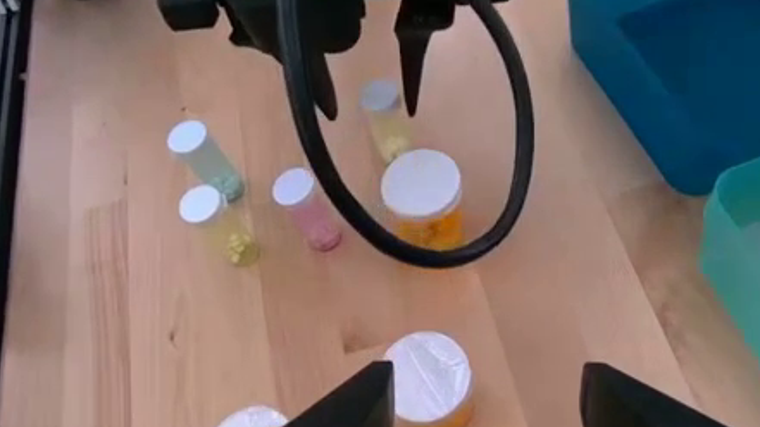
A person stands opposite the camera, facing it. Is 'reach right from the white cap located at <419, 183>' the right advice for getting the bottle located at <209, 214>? Yes
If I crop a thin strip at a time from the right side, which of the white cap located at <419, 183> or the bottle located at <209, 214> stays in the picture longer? The bottle
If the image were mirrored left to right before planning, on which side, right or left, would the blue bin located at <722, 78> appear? Left
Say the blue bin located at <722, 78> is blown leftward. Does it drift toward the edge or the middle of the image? The middle
